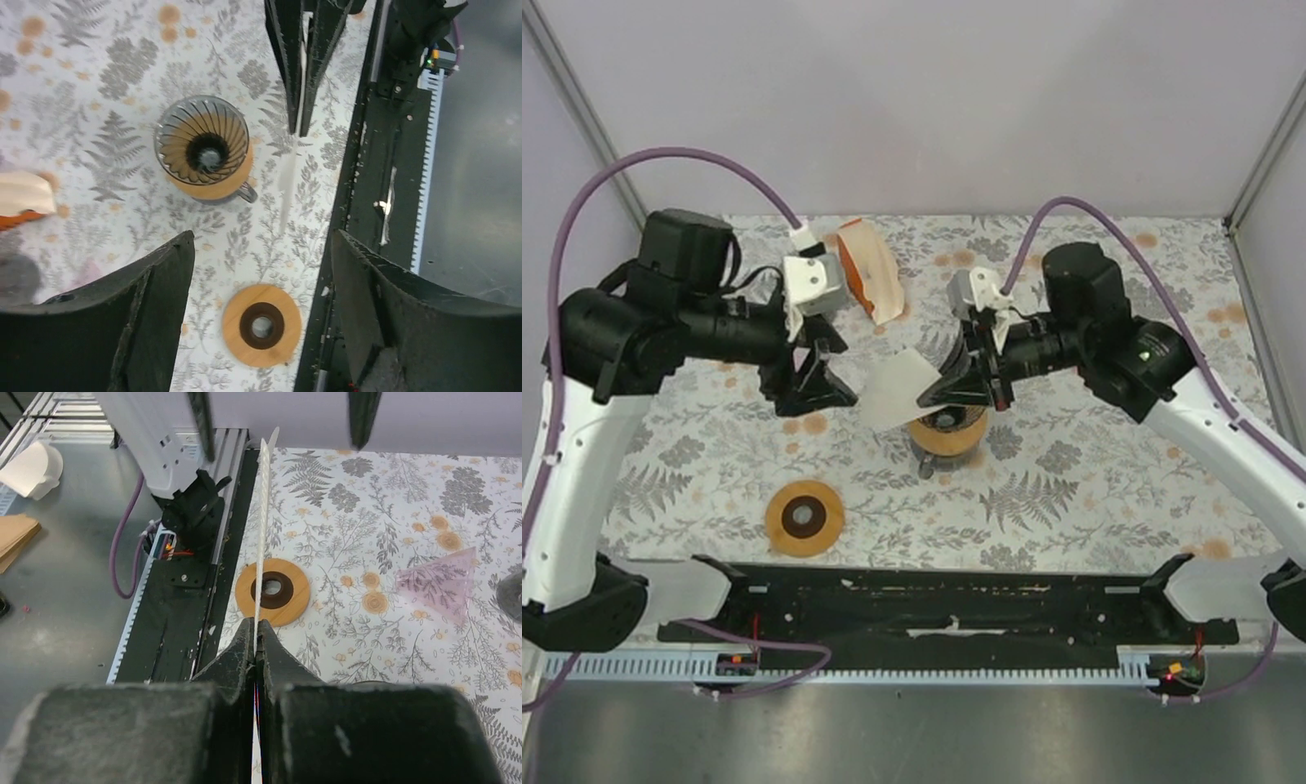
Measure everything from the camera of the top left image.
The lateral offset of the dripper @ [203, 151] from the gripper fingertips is 0.08 m left.
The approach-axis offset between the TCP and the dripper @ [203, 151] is 0.25 m.
